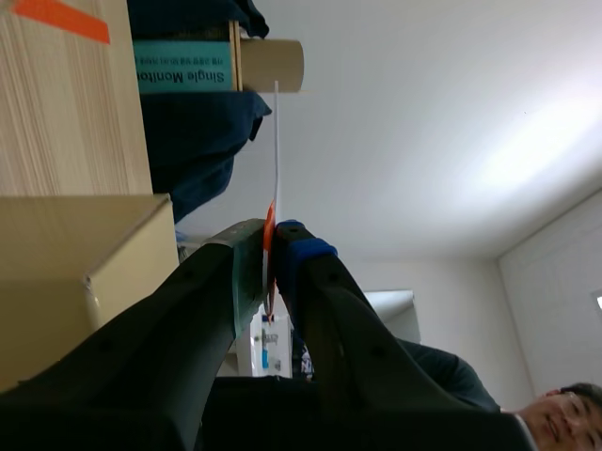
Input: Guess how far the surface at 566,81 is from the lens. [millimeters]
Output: about 1130 mm
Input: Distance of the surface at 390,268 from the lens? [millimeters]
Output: about 2604 mm
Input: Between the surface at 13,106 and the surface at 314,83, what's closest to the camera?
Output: the surface at 13,106
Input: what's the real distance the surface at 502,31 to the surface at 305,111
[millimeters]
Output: about 612 mm
